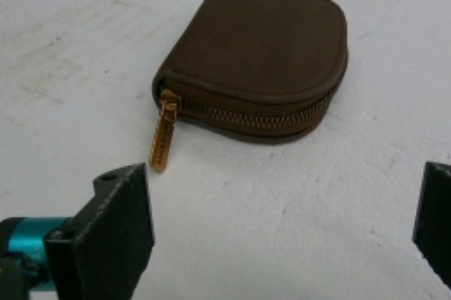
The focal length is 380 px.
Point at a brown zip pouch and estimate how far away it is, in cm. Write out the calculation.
Position in the image: (249, 75)
Opposite edges: (152, 86), (337, 86)
Size in the image = 337 - 152 = 185 px
Physical size ≈ 8.6 cm
Depth = focal length · physical size / size in the image = 380 · 8.6 / 185 = 17.7 cm
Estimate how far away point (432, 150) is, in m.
0.184
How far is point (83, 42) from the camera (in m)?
0.227
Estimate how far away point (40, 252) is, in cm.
7.7
